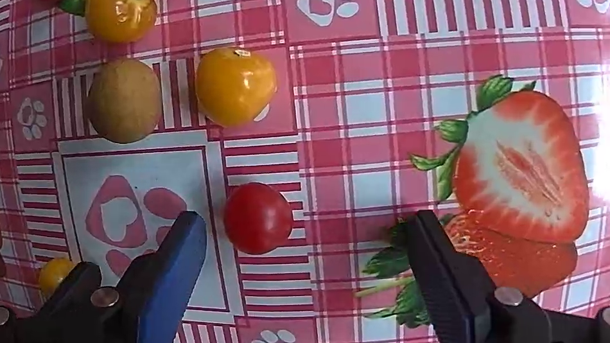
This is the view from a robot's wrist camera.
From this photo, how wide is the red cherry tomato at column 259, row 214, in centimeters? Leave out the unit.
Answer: 2.1
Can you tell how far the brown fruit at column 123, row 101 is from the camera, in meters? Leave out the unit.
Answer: 0.111
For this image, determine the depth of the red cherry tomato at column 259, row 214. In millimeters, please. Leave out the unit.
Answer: 112
